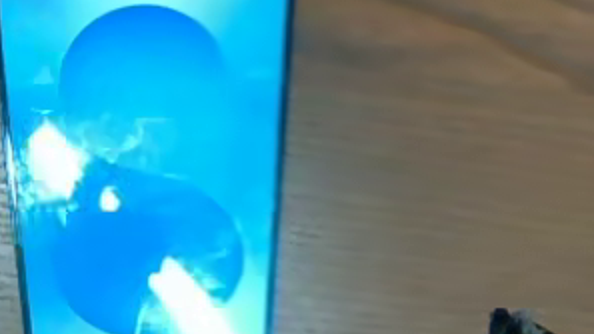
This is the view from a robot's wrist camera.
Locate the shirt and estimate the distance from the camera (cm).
This photo doesn't show any shirt.

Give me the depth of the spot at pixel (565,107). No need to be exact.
Depth: 21 cm.

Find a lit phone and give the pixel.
(141,145)

